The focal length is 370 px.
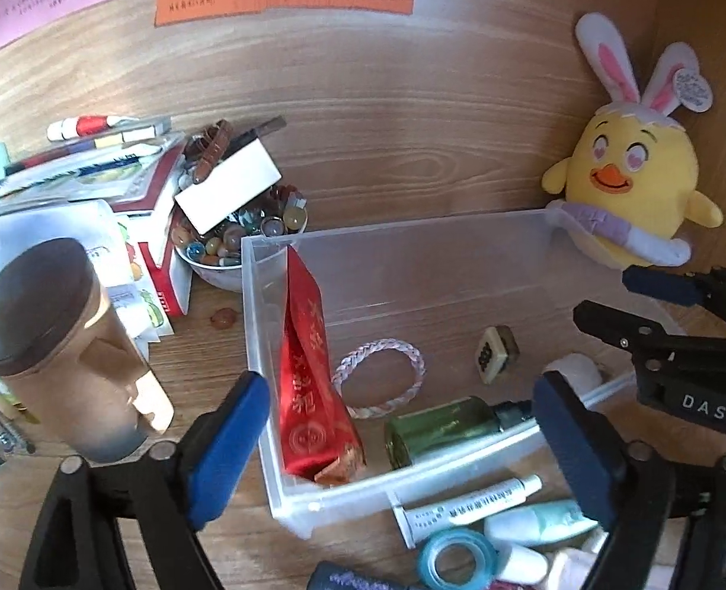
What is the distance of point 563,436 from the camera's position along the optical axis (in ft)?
0.276

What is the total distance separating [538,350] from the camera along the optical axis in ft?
0.853

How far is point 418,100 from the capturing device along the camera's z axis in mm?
295

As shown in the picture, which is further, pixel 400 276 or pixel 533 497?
pixel 400 276

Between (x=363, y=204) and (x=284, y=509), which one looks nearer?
(x=284, y=509)

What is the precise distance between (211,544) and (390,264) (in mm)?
220

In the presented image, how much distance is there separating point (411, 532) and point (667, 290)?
20.5 centimetres

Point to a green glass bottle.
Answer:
(450,425)

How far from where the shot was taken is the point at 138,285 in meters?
0.219

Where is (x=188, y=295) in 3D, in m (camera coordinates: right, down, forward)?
(-0.144, 0.001, 0.275)

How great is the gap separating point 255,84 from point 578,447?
0.309m

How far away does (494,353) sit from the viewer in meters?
0.218

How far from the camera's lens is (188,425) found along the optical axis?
0.208m

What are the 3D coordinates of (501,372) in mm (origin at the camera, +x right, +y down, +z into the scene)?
(90, 52, 225)

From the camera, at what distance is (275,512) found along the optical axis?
109 mm

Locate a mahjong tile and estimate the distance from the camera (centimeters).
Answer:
[498,352], 21.4 centimeters

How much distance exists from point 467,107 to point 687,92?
0.256m

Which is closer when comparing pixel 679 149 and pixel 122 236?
pixel 122 236

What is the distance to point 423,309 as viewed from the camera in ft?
0.947
